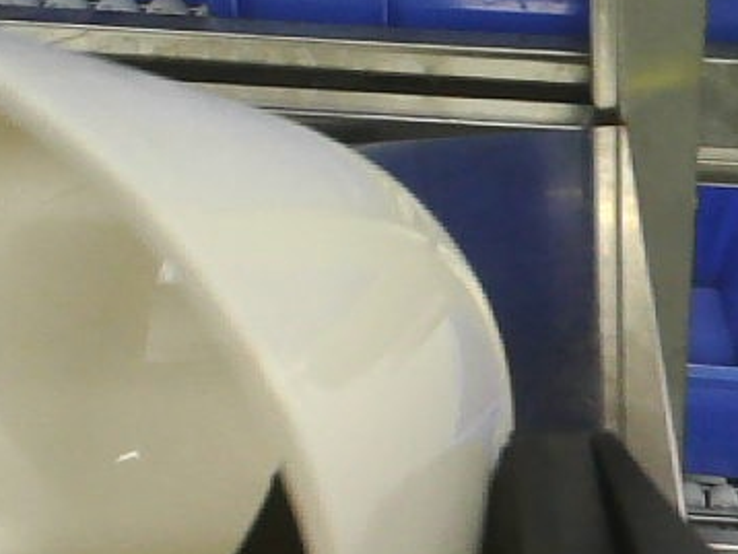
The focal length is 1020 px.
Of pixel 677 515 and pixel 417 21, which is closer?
pixel 677 515

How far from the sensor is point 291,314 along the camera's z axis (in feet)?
0.280

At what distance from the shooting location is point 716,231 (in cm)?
128.6

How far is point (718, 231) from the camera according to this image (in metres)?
1.282

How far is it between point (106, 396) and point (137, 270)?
2.1cm

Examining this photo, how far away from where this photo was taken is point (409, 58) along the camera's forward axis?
665mm

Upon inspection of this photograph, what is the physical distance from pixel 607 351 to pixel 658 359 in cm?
2.3

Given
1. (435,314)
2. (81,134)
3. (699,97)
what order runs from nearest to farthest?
(81,134) → (435,314) → (699,97)

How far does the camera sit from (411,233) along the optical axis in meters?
0.119

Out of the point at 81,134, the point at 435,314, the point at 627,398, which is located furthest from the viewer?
the point at 627,398

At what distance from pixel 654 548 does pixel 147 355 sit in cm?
10.0

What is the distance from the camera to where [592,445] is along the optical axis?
0.112m

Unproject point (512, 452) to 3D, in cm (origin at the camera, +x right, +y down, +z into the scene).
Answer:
(1.6, 1.9, 11.2)

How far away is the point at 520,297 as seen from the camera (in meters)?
0.486

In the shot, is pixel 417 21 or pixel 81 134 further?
pixel 417 21

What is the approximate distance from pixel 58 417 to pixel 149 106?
8.6 cm

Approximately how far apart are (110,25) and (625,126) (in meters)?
0.338

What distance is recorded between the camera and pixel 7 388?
0.170m

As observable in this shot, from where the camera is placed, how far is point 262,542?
8.9 cm

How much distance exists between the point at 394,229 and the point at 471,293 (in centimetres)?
1.5

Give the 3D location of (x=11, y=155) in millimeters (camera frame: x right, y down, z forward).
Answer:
(-51, -18, 151)

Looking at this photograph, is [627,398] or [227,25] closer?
[627,398]

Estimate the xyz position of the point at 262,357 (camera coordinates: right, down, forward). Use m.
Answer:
(-0.008, 0.006, 0.078)
